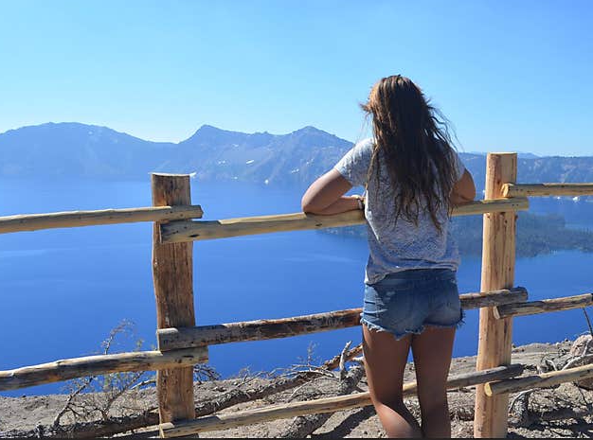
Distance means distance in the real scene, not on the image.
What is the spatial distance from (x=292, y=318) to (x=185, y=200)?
0.83m

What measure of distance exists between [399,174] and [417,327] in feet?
1.87

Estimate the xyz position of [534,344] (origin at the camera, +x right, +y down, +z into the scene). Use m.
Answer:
(4.38, 2.29, 9.37)

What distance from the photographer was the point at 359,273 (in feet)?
199

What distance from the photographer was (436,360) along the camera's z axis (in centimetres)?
195

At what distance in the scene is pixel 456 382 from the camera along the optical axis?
2.97 m

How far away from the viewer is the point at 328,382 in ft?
16.0

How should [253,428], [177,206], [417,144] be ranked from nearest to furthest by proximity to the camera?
[417,144]
[177,206]
[253,428]

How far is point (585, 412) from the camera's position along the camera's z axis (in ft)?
12.1

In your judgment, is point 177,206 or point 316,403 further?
point 316,403

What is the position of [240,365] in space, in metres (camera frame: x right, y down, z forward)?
(-4.34, 11.38, 41.56)

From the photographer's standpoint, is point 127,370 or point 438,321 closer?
point 438,321

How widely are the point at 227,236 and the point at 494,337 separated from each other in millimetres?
1796

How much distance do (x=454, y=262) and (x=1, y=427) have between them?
4965mm

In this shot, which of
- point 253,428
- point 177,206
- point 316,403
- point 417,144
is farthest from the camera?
point 253,428

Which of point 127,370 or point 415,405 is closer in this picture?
point 127,370

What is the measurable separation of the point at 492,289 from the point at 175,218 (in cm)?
189

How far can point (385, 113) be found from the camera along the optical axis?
1.85m

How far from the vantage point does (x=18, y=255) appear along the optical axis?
251 ft

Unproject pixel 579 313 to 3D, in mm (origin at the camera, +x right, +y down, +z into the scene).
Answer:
(32307, 10715, 57794)

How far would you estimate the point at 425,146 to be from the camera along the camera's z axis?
1.85m

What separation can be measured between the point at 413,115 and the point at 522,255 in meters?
75.5
